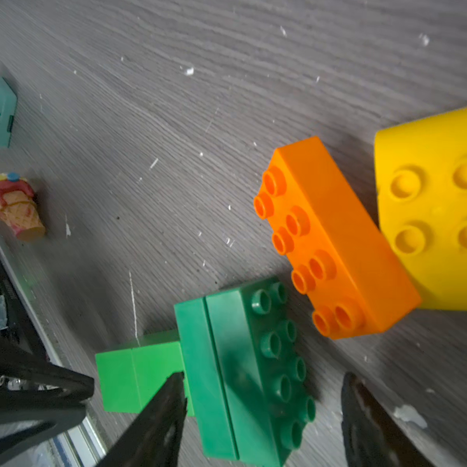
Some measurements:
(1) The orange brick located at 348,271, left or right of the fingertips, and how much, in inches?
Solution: Best guess: 0.9 inches to the right.
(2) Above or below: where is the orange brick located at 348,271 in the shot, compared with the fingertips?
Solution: The orange brick located at 348,271 appears above the fingertips in the shot.
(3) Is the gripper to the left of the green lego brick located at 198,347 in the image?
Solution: no
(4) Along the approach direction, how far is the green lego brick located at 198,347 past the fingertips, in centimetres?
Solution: 1.8 centimetres or so.
